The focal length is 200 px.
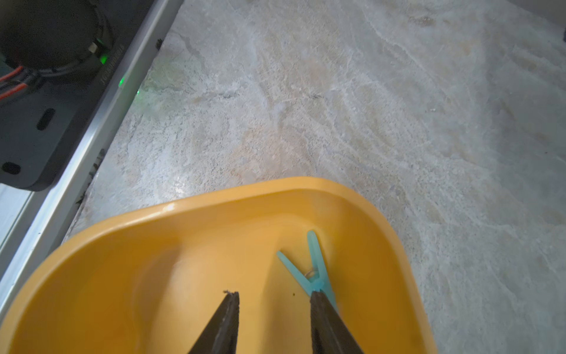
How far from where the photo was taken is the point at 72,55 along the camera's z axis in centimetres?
13.9

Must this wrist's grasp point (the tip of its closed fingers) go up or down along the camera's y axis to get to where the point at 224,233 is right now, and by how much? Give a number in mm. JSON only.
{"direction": "up", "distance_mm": 19}

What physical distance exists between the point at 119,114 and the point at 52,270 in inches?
4.95

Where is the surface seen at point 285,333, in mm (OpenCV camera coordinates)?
(7, 94, 136)

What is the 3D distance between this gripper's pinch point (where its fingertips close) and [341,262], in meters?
0.055

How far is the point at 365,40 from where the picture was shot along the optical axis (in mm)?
211

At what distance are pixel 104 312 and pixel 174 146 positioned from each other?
0.356ft

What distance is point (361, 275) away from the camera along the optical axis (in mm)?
113

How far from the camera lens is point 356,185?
175 millimetres

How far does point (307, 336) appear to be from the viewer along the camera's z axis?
13.7 cm

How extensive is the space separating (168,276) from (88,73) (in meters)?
0.151

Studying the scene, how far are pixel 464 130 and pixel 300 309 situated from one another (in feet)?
0.759

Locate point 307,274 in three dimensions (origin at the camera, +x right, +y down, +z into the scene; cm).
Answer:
(2.3, 5.9, 14.3)

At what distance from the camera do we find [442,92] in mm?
210

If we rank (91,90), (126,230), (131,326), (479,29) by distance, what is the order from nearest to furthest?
(126,230) < (131,326) < (91,90) < (479,29)

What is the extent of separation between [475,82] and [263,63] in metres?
0.235

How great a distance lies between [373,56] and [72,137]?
0.274m

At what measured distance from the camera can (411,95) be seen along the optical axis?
0.670 feet

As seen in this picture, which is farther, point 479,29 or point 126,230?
point 479,29

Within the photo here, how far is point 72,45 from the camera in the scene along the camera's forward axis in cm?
13.6

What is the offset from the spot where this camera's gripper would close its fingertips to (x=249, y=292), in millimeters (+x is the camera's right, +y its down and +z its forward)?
(-18, 19, 43)

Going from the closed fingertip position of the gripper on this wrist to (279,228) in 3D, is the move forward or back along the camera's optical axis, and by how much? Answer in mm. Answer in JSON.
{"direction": "forward", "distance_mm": 53}

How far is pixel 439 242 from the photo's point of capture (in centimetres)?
17.5

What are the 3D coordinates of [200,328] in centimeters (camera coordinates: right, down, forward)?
(-4.9, 8.8, 13.2)

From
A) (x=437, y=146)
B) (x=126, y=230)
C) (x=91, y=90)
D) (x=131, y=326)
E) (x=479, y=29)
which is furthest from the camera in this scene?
(x=479, y=29)

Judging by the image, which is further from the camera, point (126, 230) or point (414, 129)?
point (414, 129)

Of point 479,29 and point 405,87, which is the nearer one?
point 405,87
